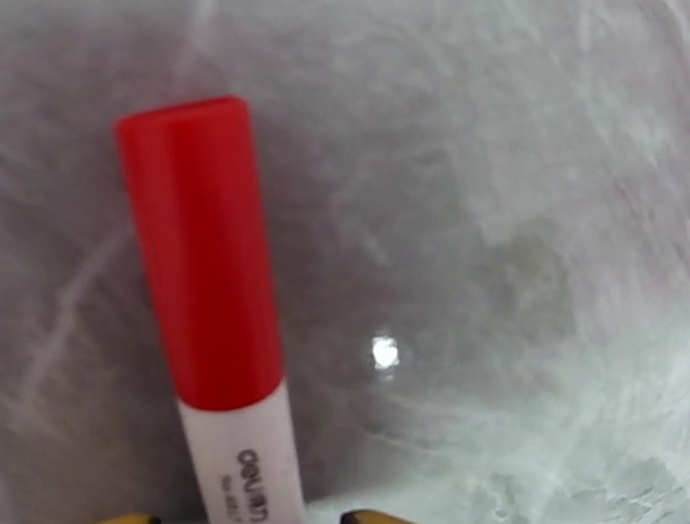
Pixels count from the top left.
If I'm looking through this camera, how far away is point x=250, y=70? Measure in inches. ~2.9 inches
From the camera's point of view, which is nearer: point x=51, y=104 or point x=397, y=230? point x=51, y=104
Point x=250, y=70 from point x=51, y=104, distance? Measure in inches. ~1.1 inches
